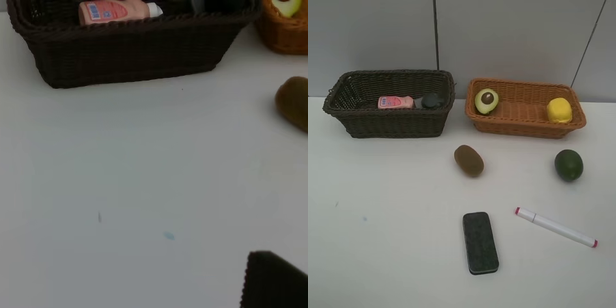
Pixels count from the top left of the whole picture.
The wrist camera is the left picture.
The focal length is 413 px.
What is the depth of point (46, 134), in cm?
49.5
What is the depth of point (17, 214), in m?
0.427
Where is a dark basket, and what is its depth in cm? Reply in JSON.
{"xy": [130, 54], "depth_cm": 51.0}
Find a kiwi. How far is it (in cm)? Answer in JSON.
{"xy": [297, 102], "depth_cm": 49.8}
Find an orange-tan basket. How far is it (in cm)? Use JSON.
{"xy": [288, 37], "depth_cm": 56.2}
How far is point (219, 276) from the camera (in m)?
0.391
